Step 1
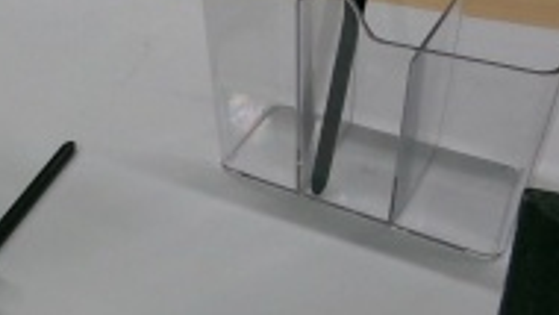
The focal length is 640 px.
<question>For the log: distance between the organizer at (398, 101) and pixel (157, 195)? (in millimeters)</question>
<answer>About 120 millimetres.</answer>
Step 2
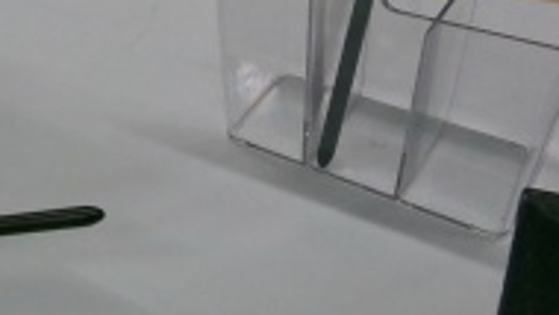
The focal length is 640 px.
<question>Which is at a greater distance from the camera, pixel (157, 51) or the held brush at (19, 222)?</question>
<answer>Pixel (157, 51).</answer>
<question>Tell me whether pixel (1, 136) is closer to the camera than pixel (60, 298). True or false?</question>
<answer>False.</answer>
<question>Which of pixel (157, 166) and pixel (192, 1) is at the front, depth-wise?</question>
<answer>Pixel (157, 166).</answer>
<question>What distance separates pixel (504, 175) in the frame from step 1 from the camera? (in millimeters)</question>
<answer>About 235 millimetres.</answer>
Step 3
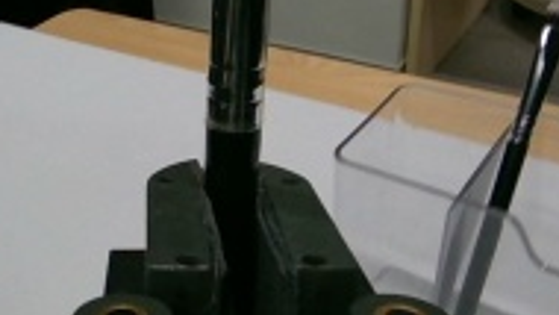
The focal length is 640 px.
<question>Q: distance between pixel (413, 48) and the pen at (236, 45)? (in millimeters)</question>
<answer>About 1534 millimetres.</answer>
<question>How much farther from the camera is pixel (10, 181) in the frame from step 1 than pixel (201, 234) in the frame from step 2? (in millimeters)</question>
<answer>41 millimetres.</answer>
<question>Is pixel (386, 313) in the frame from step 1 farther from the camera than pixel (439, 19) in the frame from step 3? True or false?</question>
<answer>False.</answer>
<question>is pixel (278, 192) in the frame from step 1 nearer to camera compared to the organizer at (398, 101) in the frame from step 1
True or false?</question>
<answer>False.</answer>
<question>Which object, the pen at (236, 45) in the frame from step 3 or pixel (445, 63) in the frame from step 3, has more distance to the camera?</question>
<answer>Pixel (445, 63) in the frame from step 3.</answer>
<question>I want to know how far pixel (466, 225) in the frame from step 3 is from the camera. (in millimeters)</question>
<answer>About 215 millimetres.</answer>
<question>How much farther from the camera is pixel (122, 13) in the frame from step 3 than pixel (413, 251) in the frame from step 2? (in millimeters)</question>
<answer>1355 millimetres.</answer>
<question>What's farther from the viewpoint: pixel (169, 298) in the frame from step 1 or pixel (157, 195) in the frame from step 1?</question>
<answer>Pixel (157, 195) in the frame from step 1.</answer>
